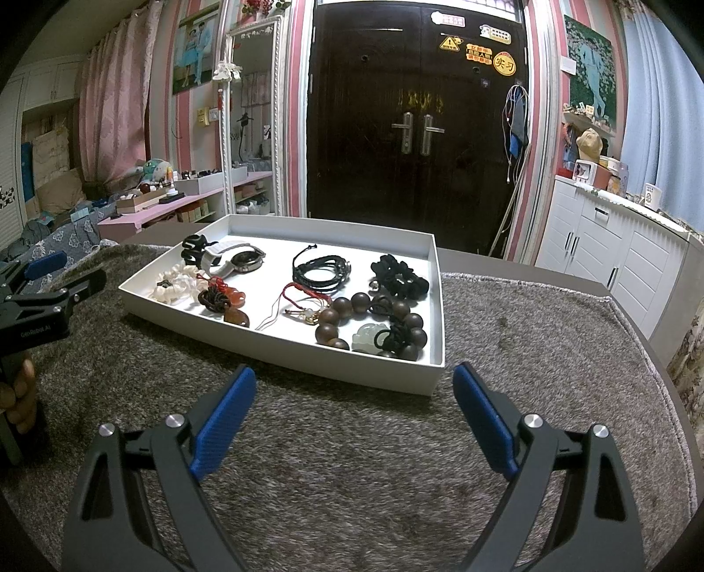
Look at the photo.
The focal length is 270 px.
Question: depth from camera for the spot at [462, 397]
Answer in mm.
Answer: 92 mm.

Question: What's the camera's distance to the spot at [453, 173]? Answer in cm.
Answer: 154.4 cm.

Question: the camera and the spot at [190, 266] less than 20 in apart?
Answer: Yes.

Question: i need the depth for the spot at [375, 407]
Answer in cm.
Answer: 17.4 cm.

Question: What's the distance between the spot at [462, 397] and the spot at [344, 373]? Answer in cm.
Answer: 10.6 cm.

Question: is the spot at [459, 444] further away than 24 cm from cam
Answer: No.

